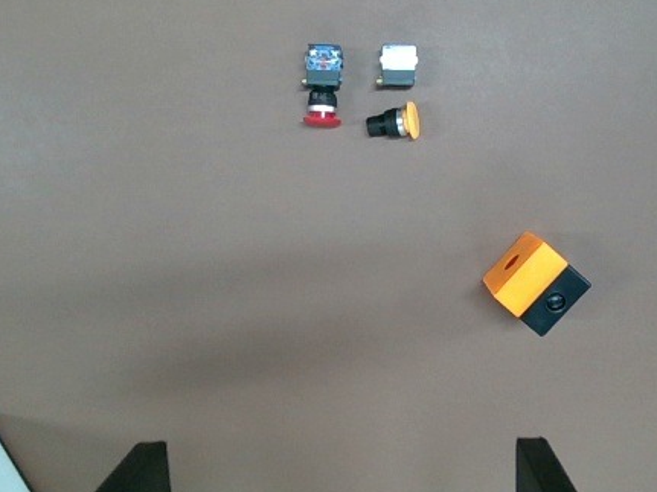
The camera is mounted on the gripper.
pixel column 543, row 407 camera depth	64.8 centimeters.
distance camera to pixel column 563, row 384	64.1 centimeters.
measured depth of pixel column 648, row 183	59.3 centimeters.
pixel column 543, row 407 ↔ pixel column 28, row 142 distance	63.2 centimeters.
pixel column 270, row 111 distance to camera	62.0 centimeters.
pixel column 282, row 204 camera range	63.7 centimeters.
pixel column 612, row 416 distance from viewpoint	64.2 centimeters.
